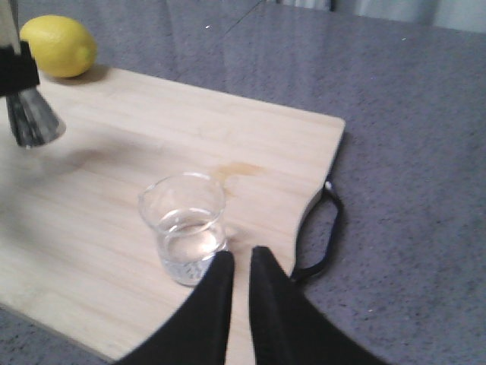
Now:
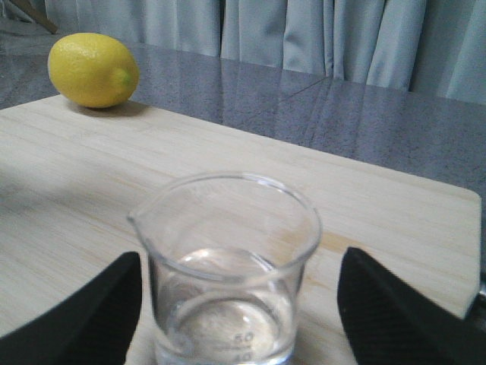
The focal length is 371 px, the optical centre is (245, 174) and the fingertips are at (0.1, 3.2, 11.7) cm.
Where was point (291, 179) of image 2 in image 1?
[223, 125]
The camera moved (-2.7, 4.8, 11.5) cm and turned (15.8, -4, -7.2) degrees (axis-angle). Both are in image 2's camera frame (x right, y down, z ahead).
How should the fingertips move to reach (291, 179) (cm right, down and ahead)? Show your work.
Match in image 1: (223, 125)
Lens distortion: small
With the camera's turn undone = (223, 125) rotated by (-15.8, 4, 7.2) degrees = (249, 227)
Disparity in y = 227 − 179 = 48 px
Pixels from centre = 227 − 174 = 53 px
Depth = (focal length × move down − pixels from centre × move ahead) ÷ disparity = (371 × 4.8 − 53 × 11.5) ÷ 48 = (1780.8 − 609.5) ÷ 48 = 1171.3 ÷ 48 = 24.4 cm
Right of the camera = (x − centre x) × depth ÷ focal length = (291 − 245) × 24.4 ÷ 371 = 3.0 cm
Down from the camera = (y − centre y) × depth ÷ focal length = (179 − 174) × 24.4 ÷ 371 = 0.3 cm
Offset = (right, down, depth) − fingertips = (3.0, 0.3, 24.4) − (0.1, 3.2, 11.7) = (2.9, -2.9, 12.7) cm
Would closing now pinch that exact spot? no
